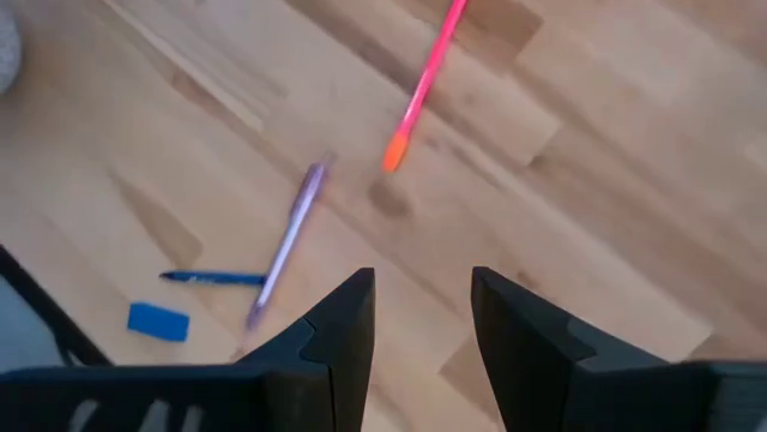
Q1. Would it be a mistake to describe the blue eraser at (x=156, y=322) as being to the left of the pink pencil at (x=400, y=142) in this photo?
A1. no

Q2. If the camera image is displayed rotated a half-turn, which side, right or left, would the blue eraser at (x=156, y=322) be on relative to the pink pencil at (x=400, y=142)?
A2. right

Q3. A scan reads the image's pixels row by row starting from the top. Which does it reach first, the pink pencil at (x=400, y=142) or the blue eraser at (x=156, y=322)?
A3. the pink pencil

